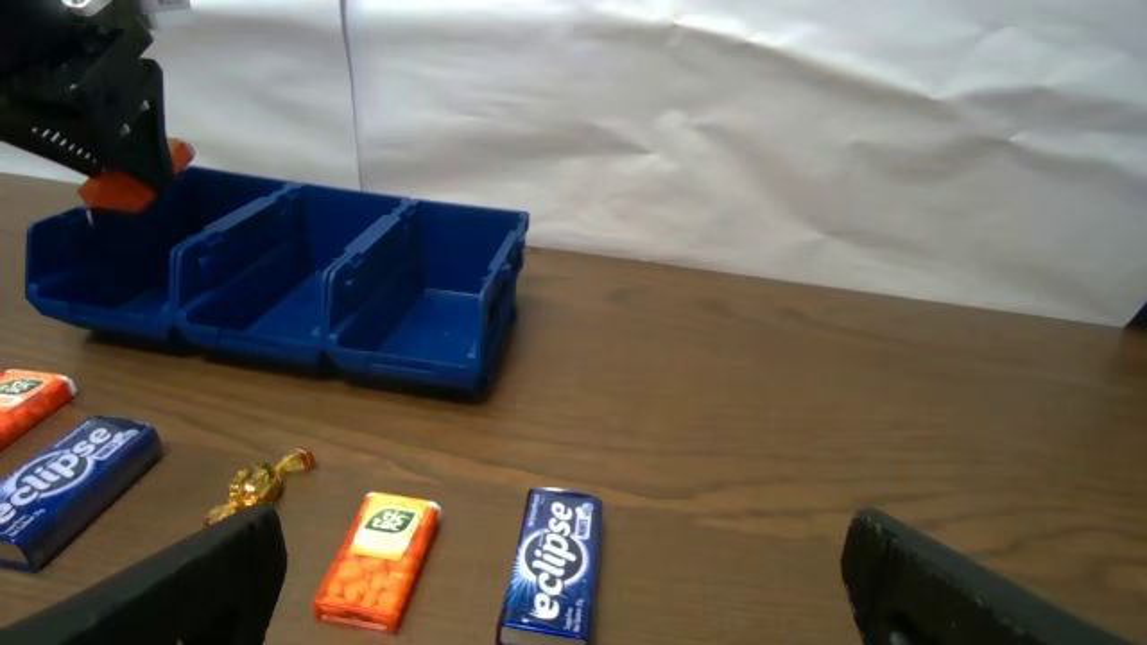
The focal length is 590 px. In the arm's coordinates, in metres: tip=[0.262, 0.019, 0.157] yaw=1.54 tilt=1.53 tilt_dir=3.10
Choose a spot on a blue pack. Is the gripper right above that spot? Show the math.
Blue pack: at (547, 608)
Where the gripper would land: below the image
Gap right in the image ≈ 0.003 m
Gap up in the image ≈ 0.078 m
Image right, in the arm's axes = (cos(yaw), sin(yaw)) = (cos(1.54), sin(1.54)) = (0.031, 1.000)
Image up, in the arm's axes = (-sin(yaw), cos(yaw)) = (-1.000, 0.031)
Move = gap right · image right + gap up · image up = 0.003 · (0.031, 1.000) + 0.078 · (-1.000, 0.031) = (-0.078, 0.005) m
New position = tip + move = (0.262, 0.019) + (-0.078, 0.005) = (0.184, 0.024) m
Length of the move = √((-0.078)² + 0.005²) = 0.078 m
Lined up (within 0.02 m)? 0.078 ≥ 0.02, so no
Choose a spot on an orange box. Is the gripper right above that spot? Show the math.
Orange box: at (371, 574)
Where the gripper would land: below the image
Gap right in the image ≈ -0.075 m
Gap up in the image ≈ 0.096 m
Image right, in the arm's axes = (cos(yaw), sin(yaw)) = (cos(1.54), sin(1.54)) = (0.031, 1.000)
Image up, in the arm's axes = (-sin(yaw), cos(yaw)) = (-1.000, 0.031)
Move = gap right · image right + gap up · image up = -0.075 · (0.031, 1.000) + 0.096 · (-1.000, 0.031) = (-0.098, -0.072) m
New position = tip + move = (0.262, 0.019) + (-0.098, -0.072) = (0.164, -0.053) m
Length of the move = √((-0.098)² + (-0.072)²) = 0.122 m
Lined up (within 0.02 m)? 0.122 ≥ 0.02, so no
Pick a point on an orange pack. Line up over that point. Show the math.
Orange pack: at (38, 393)
Where the gripper would land: below the image
Gap right in the image ≈ -0.295 m
Gap up in the image ≈ 0.193 m
Image right, in the arm's axes = (cos(yaw), sin(yaw)) = (cos(1.54), sin(1.54)) = (0.031, 1.000)
Image up, in the arm's axes = (-sin(yaw), cos(yaw)) = (-1.000, 0.031)
Move = gap right · image right + gap up · image up = -0.295 · (0.031, 1.000) + 0.193 · (-1.000, 0.031) = (-0.202, -0.289) m
New position = tip + move = (0.262, 0.019) + (-0.202, -0.289) = (0.060, -0.270) m
Length of the move = √((-0.202)² + (-0.289)²) = 0.353 m
Lined up before the move (within 0.02 m)? 0.353 ≥ 0.02, so no
